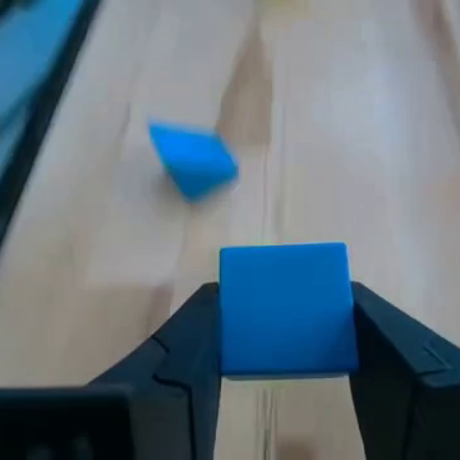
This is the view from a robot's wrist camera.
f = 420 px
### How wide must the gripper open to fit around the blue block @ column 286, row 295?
1.1 in

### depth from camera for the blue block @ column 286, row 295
3.7 in

